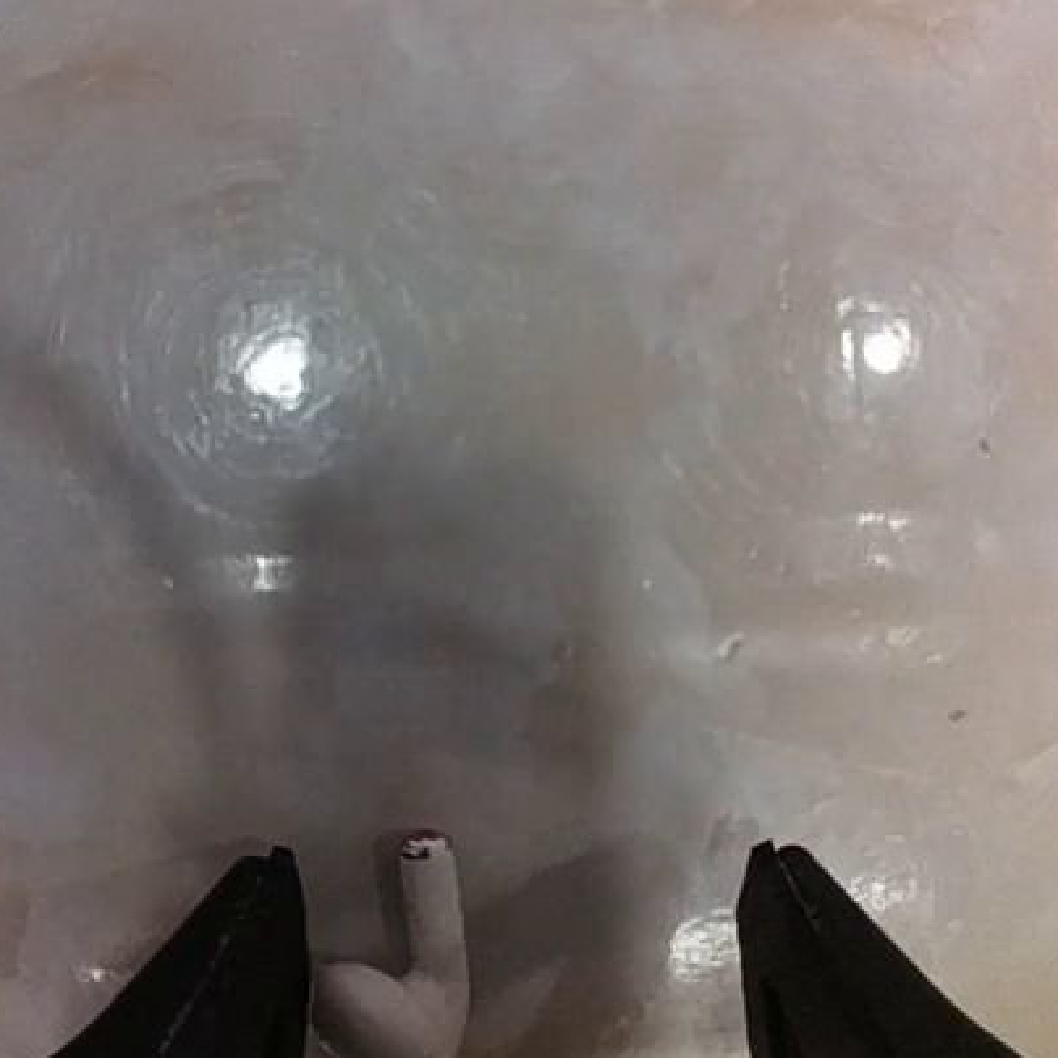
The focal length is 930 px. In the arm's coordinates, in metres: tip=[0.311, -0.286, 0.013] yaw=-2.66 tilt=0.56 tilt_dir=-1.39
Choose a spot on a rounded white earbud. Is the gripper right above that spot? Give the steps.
Rounded white earbud: at (378, 1020)
Where the gripper would land: (511, 875)
Gap right in the picture: about -0.017 m
Gap up in the picture: about -0.017 m
Picture right, in the arm's axes = (cos(yaw), sin(yaw)) = (cos(-2.66), sin(-2.66)) = (-0.886, -0.463)
Picture up, in the arm's axes = (-sin(yaw), cos(yaw)) = (0.463, -0.886)
Move = gap right * picture right + gap up * picture up = -0.017 * (-0.886, -0.463) + (-0.017) * (0.463, -0.886) = (0.007, 0.023) m
Target = tip + move = (0.311, -0.286) + (0.007, 0.023) = (0.318, -0.263) m
Distance to move = sqrt(0.007^2 + 0.023^2) = 0.024 m
Lined up (within 0.02 m)? 0.024 >= 0.02, so no
